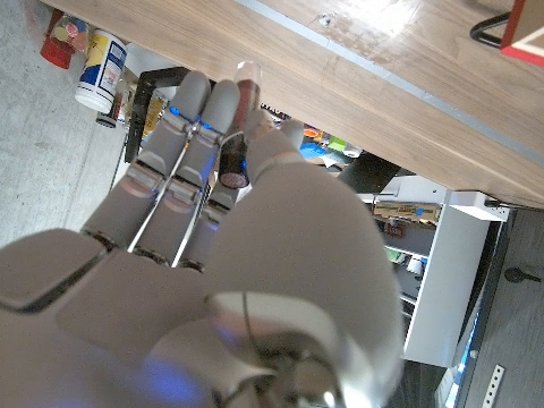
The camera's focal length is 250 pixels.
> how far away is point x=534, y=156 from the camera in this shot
564 millimeters
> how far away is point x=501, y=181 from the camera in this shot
708 millimeters
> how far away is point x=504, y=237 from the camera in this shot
1894 millimeters
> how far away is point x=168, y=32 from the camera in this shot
456 millimeters
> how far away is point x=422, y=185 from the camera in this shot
1913 millimeters
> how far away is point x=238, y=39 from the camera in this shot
431 millimeters
